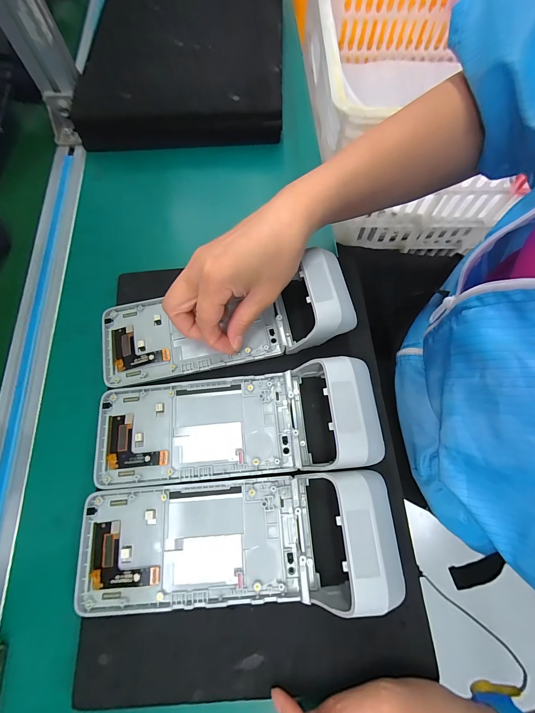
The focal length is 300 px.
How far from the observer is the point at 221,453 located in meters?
0.253

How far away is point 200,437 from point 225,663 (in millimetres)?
155

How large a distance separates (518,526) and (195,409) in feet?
0.783

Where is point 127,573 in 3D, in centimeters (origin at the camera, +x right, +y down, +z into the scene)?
(-10.3, 16.0, 22.5)

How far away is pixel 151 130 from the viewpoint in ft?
1.214

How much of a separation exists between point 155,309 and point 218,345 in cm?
8.6

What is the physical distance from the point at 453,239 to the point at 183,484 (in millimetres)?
556

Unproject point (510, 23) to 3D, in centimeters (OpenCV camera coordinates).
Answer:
(16.3, -22.3, 20.4)

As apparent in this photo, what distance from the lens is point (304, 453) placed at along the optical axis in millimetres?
254

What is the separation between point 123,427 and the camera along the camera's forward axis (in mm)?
262

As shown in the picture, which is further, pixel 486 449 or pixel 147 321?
pixel 147 321

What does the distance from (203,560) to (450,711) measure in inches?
6.97

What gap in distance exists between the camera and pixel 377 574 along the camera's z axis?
0.608 feet

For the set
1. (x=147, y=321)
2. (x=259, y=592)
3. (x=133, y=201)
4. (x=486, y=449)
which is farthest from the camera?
(x=133, y=201)

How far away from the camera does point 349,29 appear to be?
22.36 inches

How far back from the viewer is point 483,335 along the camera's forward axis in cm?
19.4

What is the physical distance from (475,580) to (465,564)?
18mm

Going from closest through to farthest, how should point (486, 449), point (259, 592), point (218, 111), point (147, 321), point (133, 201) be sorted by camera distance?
point (486, 449), point (259, 592), point (147, 321), point (218, 111), point (133, 201)

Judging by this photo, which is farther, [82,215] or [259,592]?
[82,215]

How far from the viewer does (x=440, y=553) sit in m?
0.408

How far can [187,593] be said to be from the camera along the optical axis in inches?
8.70

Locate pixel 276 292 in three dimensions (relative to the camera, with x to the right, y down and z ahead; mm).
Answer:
(7, -51, 245)
